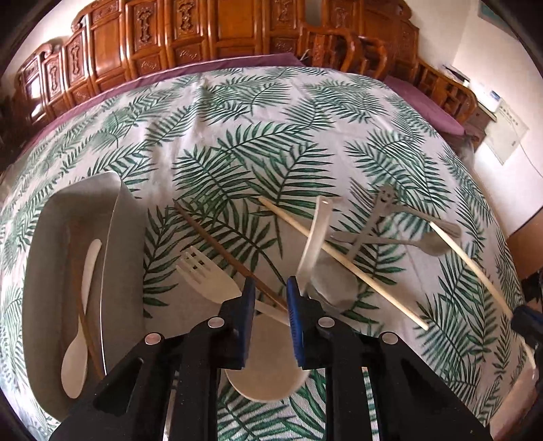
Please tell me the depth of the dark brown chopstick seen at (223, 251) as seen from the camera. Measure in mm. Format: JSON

{"value_mm": 160}

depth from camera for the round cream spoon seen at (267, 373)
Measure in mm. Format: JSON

{"value_mm": 103}

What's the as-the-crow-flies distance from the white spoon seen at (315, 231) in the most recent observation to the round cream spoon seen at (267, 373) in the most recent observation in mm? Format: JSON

{"value_mm": 102}

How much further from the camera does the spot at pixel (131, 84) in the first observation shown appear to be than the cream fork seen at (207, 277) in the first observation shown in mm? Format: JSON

{"value_mm": 492}

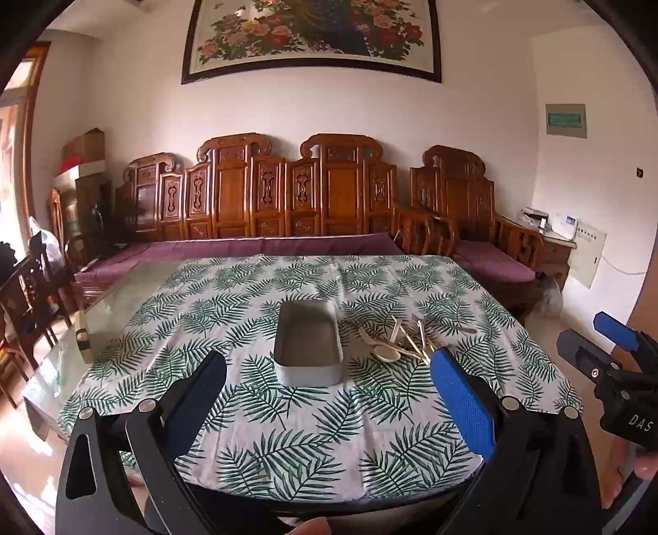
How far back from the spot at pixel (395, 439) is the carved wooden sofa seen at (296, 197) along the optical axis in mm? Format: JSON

{"value_mm": 1171}

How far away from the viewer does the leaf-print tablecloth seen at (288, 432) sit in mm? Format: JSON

{"value_mm": 333}

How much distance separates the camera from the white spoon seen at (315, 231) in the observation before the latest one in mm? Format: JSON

{"value_mm": 150}

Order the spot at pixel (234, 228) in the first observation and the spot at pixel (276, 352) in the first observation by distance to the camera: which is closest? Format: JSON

{"value": "spot at pixel (276, 352) in the first observation"}

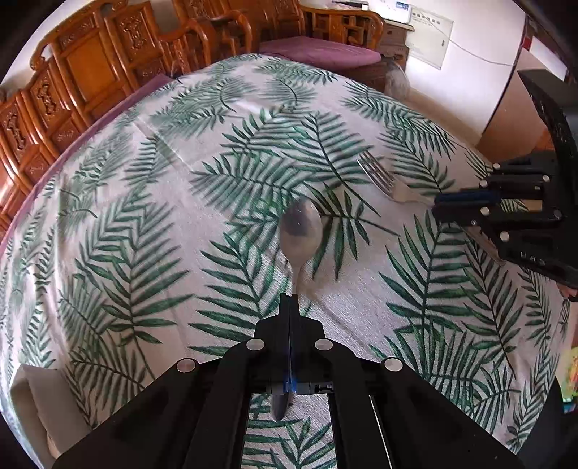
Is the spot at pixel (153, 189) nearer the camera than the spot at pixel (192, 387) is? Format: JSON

{"value": false}

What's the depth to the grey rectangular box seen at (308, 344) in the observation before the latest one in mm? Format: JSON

{"value_mm": 517}

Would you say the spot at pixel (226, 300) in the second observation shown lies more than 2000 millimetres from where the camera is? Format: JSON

{"value": false}

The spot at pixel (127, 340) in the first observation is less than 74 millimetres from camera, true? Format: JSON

{"value": false}

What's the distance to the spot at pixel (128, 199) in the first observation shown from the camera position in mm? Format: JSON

{"value_mm": 135}

